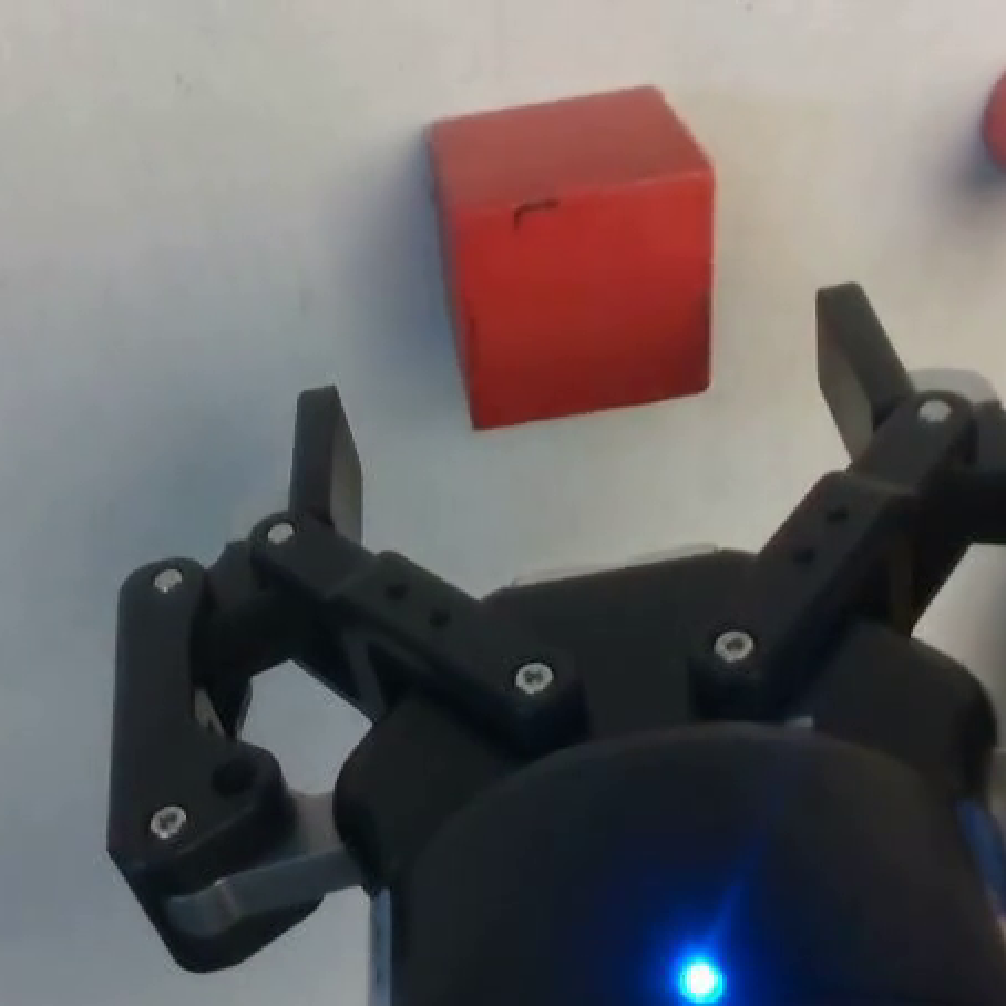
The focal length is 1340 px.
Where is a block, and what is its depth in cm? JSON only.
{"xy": [572, 200], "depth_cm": 24.5}
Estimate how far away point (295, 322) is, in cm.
31.5
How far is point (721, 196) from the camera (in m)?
0.31
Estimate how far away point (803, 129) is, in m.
0.30
